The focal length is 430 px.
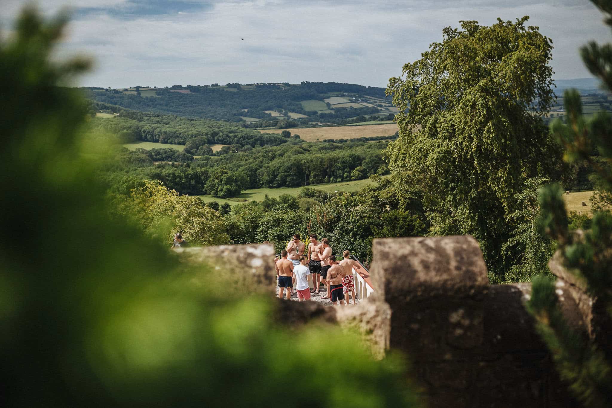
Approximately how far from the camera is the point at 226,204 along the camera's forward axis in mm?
53656

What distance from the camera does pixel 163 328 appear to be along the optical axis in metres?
0.71

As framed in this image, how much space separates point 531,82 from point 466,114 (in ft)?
9.10

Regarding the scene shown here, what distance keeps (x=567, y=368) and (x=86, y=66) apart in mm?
1615

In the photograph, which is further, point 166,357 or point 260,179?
point 260,179

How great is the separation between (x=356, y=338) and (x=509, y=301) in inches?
59.0

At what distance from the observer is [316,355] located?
0.82 m

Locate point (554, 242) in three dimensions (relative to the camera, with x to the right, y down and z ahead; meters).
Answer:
(5.85, 0.91, 10.20)

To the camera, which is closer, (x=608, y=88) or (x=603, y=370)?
(x=603, y=370)

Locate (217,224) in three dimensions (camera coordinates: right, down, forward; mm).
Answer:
(-6305, 1420, 30719)

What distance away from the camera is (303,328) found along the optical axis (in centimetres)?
121

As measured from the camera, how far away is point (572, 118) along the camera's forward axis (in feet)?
5.92

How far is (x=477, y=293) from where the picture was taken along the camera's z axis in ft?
6.20

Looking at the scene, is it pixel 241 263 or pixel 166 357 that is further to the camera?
pixel 241 263

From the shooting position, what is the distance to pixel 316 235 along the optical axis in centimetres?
1163

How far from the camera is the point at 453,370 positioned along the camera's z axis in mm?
2018

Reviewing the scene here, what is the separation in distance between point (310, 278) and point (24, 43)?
39.3 ft

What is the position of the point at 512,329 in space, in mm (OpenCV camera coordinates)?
(1005, 609, 2104)

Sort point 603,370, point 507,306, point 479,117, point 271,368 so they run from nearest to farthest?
point 271,368, point 603,370, point 507,306, point 479,117

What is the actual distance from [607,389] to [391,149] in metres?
18.6

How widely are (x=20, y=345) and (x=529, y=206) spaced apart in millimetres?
16736

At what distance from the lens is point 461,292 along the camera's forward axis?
1876mm

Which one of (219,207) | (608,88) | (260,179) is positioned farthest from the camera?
(260,179)
